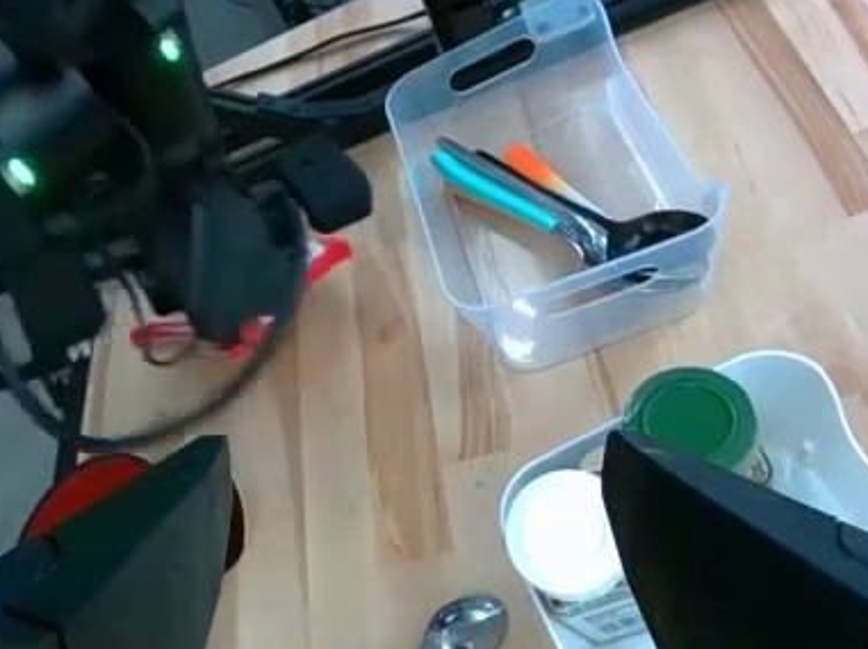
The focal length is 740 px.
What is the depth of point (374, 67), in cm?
58.5
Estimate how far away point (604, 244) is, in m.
0.412
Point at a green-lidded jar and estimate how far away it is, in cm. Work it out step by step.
Location: (689, 411)
Endpoints: (638, 387), (756, 434)
Span in the image = sqrt((756 - 638)**2 + (434 - 387)**2) = 127 px
True span ~ 4.2 cm
Distance from the camera = focal length * true span / span in the image = 740 * 4.2 / 127 = 24.5 cm
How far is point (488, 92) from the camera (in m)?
0.500
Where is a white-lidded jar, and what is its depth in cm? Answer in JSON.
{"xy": [557, 527], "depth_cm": 26.1}
